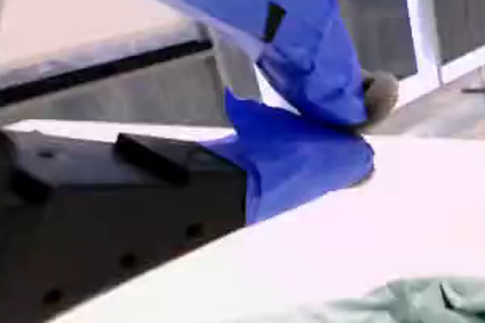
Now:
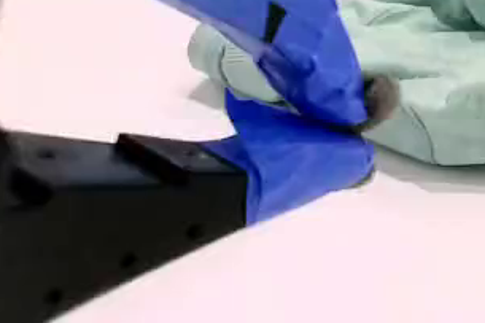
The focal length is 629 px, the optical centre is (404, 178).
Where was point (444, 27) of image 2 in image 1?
out of view
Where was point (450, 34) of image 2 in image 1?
out of view
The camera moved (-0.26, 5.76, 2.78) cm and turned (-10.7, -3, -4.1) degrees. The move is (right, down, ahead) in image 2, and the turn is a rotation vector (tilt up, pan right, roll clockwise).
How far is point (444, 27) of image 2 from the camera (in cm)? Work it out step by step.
Same point in image 1: out of view, so can't triangulate
Depth ≈ 18.2 cm
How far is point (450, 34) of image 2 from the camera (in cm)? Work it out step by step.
Same point in image 1: out of view, so can't triangulate
Depth ≈ 17.7 cm
